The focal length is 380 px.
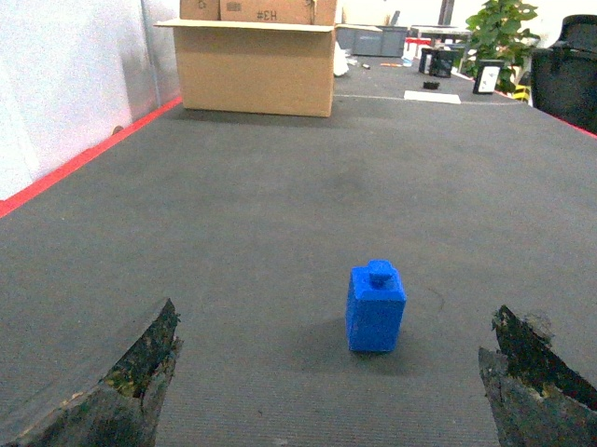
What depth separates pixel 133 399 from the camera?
3.02 inches

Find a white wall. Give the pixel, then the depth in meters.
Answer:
(65, 85), 0.771 meters

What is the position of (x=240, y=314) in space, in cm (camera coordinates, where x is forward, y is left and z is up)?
(41.3, 7.4, -8.9)

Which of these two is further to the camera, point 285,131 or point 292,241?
point 285,131

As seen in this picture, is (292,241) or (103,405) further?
(292,241)

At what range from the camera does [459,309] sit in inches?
16.95

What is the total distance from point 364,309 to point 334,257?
17.4 cm

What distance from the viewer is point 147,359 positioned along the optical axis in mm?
83

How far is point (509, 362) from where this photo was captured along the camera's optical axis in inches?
3.55

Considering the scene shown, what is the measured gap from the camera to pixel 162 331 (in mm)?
90

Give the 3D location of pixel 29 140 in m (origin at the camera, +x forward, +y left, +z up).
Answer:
(0.686, 0.508, 0.171)

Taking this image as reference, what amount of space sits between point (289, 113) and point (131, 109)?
444 millimetres

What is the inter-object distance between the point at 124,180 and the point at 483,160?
2.560 feet

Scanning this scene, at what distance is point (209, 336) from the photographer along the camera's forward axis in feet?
1.26

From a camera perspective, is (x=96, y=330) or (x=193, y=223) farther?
(x=193, y=223)

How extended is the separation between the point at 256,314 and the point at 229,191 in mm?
323

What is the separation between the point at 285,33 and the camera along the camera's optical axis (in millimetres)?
1030

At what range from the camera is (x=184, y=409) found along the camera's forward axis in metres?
0.32
